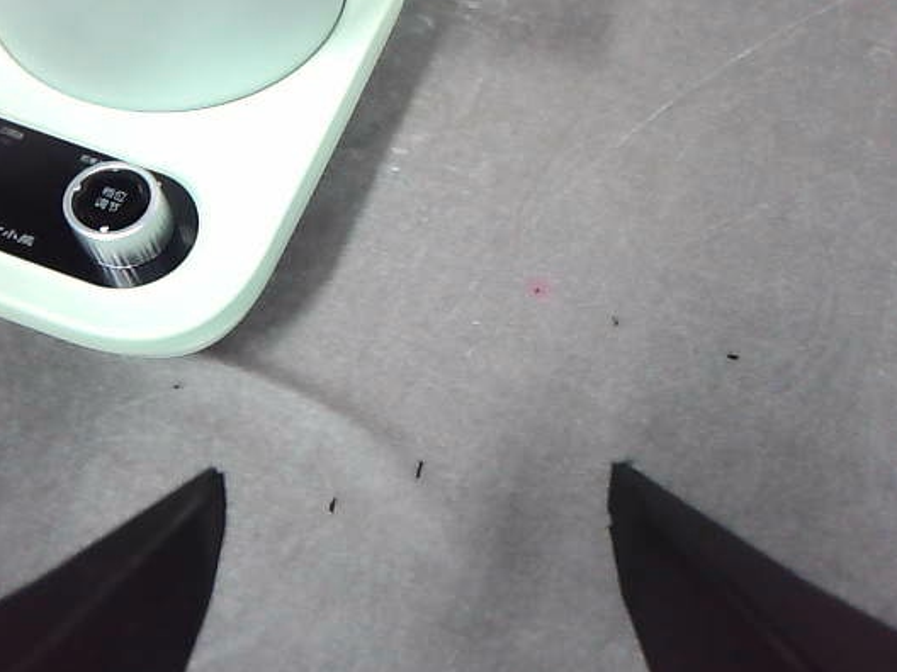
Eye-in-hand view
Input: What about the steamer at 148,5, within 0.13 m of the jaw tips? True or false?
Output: False.
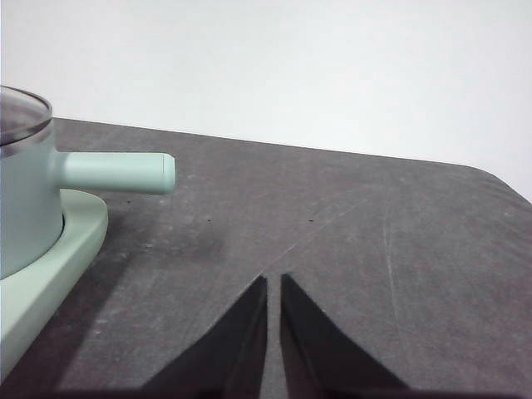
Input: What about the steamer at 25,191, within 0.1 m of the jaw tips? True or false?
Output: False.
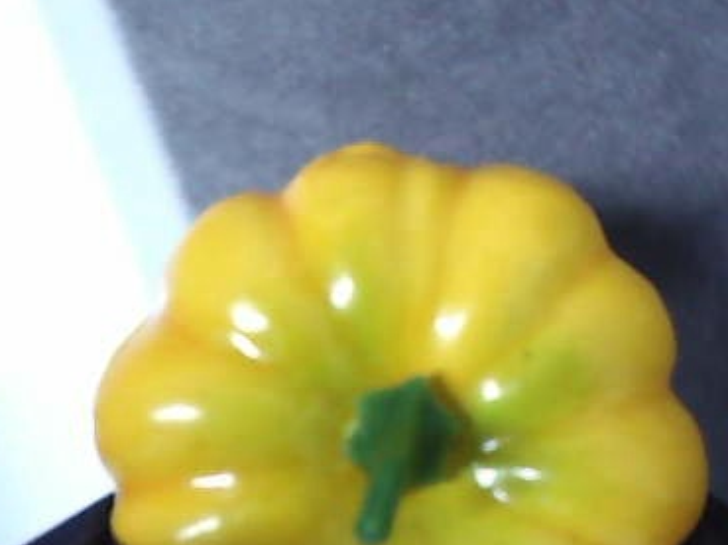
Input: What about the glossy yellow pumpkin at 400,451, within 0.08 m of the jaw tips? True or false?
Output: True.
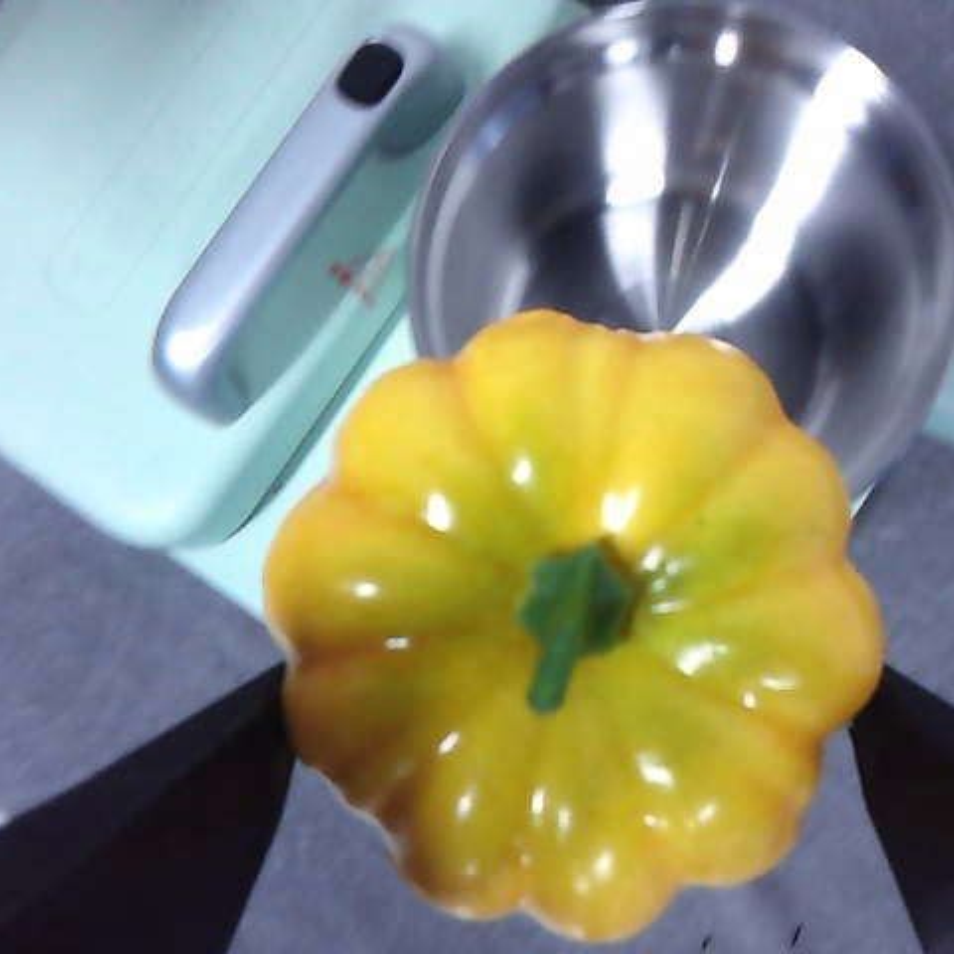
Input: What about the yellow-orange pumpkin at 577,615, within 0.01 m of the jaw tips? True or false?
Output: False.
